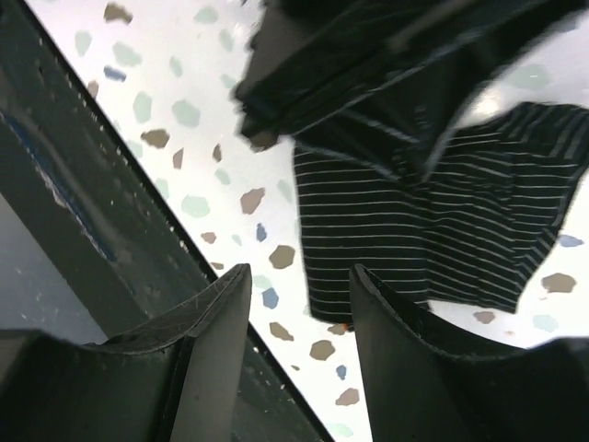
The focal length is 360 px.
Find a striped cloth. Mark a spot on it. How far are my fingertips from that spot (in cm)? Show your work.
Where the fingertips would meet: at (298, 270), depth ≈ 14.9 cm
Striped cloth: at (465, 237), depth ≈ 18.3 cm
Ahead = object depth - fingertip depth = 18.3 - 14.9 = 3.4 cm
Right of the fingertips ≈ 8.4 cm
Down from the fingertips ≈ -1.3 cm
Distance = sqrt(ahead^2 + right^2 + down^2) = sqrt(3.4^2 + 8.4^2 + (-1.3)^2) = 9.2 cm
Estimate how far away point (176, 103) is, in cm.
21.9
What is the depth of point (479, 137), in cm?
17.0
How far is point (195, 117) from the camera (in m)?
0.218
